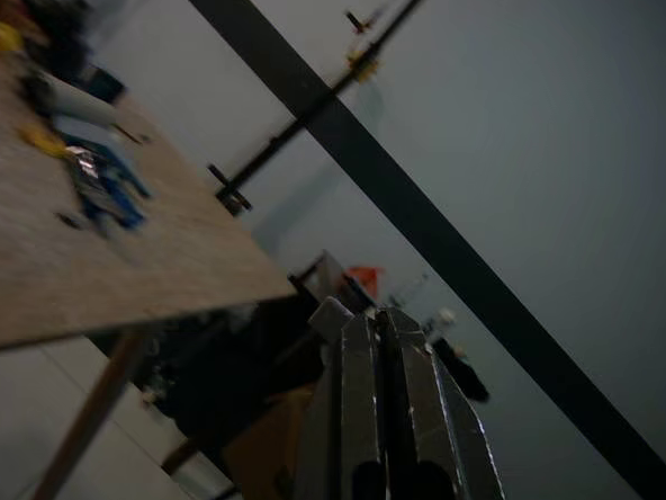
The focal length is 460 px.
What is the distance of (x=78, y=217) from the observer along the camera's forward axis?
36.1cm

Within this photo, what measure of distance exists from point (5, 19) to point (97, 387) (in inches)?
20.33

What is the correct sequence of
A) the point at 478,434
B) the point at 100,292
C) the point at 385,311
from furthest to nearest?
the point at 100,292, the point at 385,311, the point at 478,434

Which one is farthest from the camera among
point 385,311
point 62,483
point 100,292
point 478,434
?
point 62,483

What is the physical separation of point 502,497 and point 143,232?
0.445 meters

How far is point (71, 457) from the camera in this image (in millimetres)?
741

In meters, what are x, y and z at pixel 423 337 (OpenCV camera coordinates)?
(0.018, 0.018, 0.092)

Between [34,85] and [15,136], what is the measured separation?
10.6cm

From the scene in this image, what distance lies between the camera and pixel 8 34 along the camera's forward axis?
0.490m

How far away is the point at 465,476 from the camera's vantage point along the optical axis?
0.066m

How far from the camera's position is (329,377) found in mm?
82

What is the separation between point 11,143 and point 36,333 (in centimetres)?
20.2

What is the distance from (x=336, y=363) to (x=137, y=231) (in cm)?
40.8

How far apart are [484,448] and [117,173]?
488 millimetres

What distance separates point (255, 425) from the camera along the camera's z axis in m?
0.872

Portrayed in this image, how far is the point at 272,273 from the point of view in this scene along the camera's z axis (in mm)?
814

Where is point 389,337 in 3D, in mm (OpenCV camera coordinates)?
(12, 18, 94)

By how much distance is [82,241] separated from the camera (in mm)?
341

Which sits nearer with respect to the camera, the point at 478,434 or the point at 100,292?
the point at 478,434

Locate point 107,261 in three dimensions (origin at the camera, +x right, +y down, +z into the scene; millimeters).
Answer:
(-174, 9, 350)

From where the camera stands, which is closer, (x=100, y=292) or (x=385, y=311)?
(x=385, y=311)

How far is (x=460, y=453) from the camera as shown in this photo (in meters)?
0.069
